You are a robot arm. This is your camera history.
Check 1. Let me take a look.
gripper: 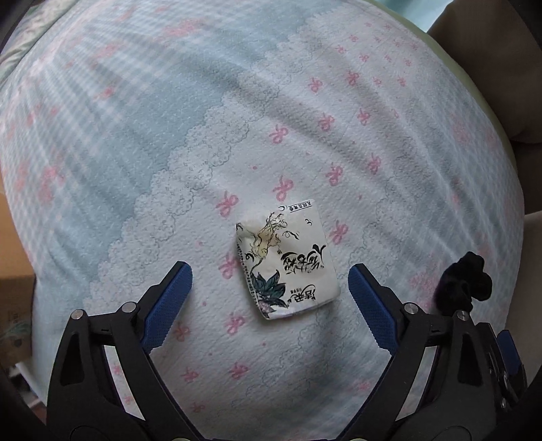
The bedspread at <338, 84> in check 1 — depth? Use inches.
Approx. 5.6 inches.
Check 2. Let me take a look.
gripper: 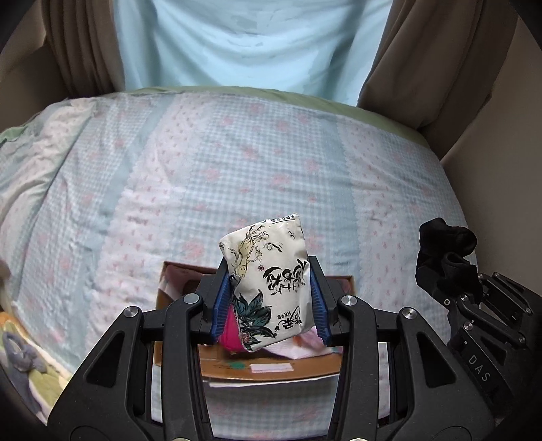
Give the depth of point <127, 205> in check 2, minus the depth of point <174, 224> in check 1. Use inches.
11.7 inches.
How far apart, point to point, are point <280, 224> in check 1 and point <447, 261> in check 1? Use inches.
Approx. 6.1 inches.
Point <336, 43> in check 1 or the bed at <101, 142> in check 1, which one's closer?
The bed at <101, 142> in check 1.
